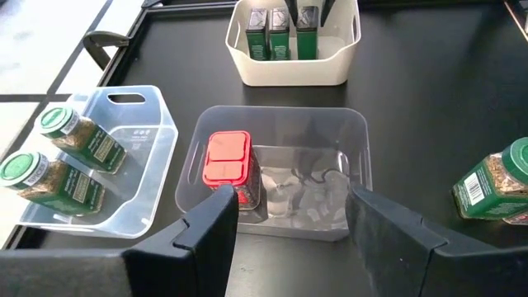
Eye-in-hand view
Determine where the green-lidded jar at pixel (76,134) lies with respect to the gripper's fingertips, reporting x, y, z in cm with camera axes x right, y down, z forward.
(-23.9, -3.8, 20.8)
